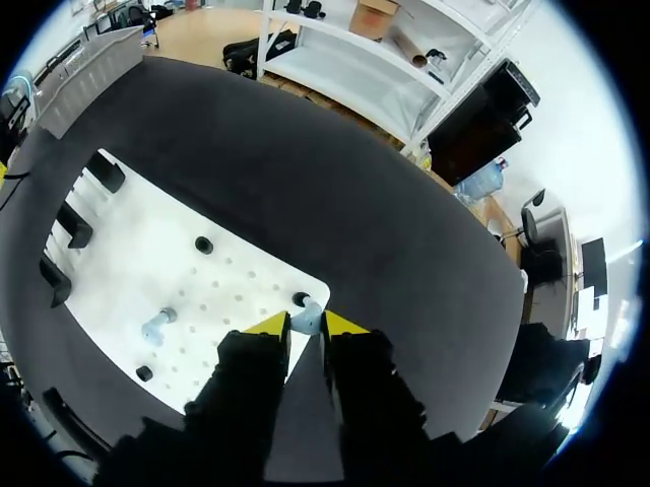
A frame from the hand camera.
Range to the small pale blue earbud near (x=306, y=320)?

Close to 4.5 inches.

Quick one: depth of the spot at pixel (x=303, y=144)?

I'd estimate 7.9 inches.

